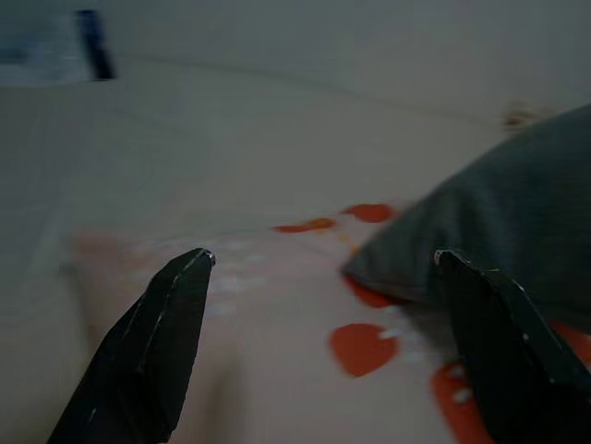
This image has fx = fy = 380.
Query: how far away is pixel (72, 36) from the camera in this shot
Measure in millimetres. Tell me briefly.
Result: The camera is 771 mm from pixel (72, 36).
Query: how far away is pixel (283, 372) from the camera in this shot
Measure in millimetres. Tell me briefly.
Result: The camera is 213 mm from pixel (283, 372).
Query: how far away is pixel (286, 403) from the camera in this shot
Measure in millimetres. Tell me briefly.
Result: The camera is 202 mm from pixel (286, 403).
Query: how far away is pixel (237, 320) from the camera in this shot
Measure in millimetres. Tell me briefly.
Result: The camera is 230 mm from pixel (237, 320).
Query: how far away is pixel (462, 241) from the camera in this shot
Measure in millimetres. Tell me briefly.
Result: The camera is 283 mm from pixel (462, 241).
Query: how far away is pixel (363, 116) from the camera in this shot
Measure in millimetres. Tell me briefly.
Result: The camera is 844 mm from pixel (363, 116).
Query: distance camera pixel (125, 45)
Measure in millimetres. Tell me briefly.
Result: Its depth is about 815 mm.
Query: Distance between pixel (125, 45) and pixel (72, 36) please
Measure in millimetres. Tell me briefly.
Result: I get 99 mm.
